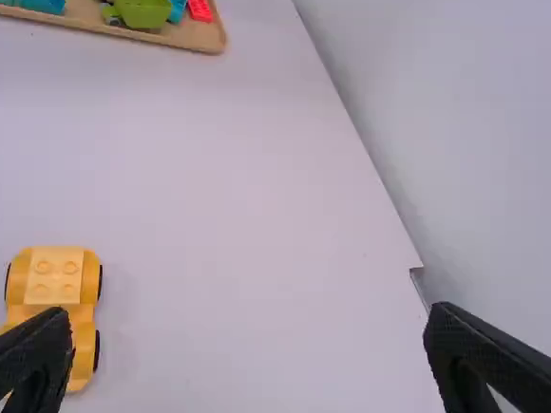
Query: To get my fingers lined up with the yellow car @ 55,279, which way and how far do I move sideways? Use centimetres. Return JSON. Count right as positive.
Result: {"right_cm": -12.5}
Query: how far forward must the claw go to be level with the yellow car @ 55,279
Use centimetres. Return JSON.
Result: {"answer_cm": 11.9}
